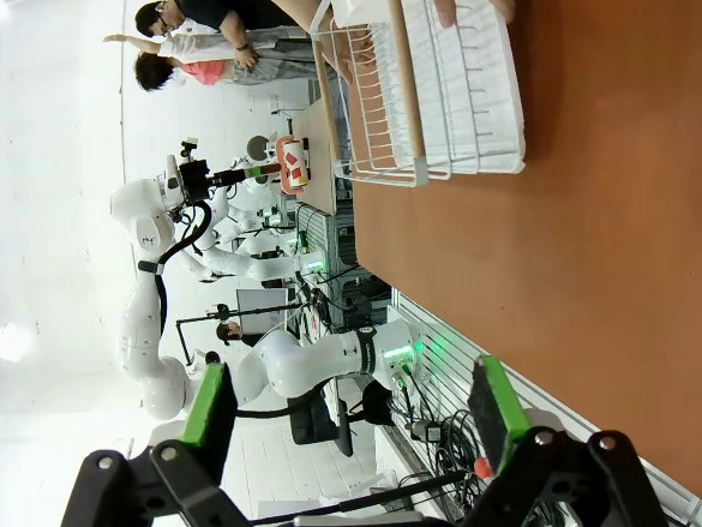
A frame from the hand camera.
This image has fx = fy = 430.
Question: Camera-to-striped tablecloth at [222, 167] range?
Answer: Not in frame.

Question: Please report the distance between the lens and the table at [622, 204].
Answer: ~0.38 metres.

Question: the depth at the spot at pixel [569, 192]?
Answer: ~0.47 metres.

